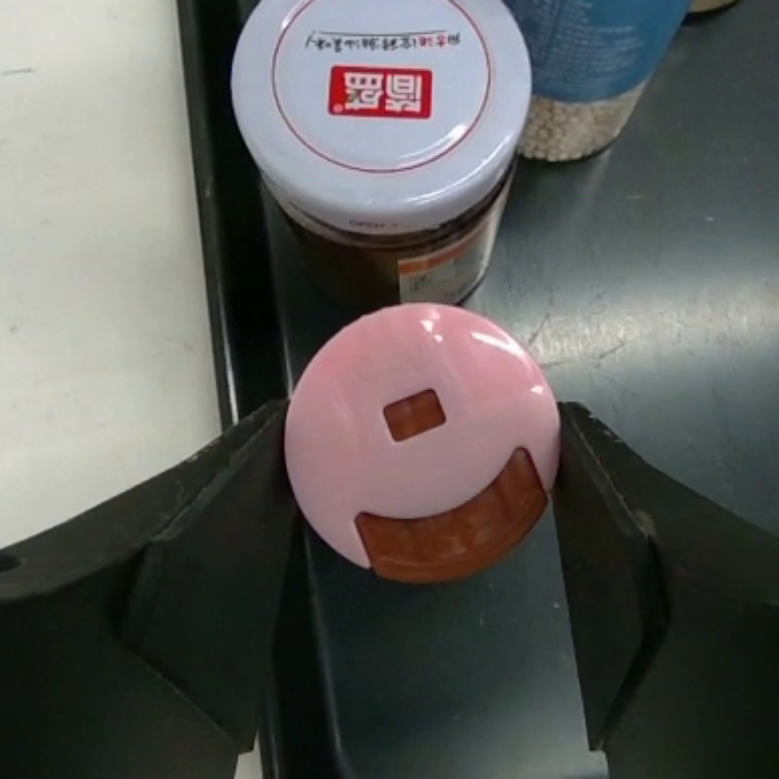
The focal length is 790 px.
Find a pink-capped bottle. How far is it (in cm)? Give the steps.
Position in the image: (420, 424)
Endpoints: (421, 305), (421, 582)
Apparent span = 582 - 305 = 277 px
True span ~ 4.6 cm
Distance = focal length * true span / apparent span = 790 * 4.6 / 277 = 13.1 cm
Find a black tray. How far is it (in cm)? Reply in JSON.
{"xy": [767, 364], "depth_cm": 24.8}
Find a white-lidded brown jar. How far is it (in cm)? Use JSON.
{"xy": [380, 89], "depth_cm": 15.9}
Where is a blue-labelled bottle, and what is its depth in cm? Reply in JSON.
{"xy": [596, 3], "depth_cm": 17.6}
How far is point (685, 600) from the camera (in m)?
0.062
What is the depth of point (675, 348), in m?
0.248
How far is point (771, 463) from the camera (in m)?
0.241
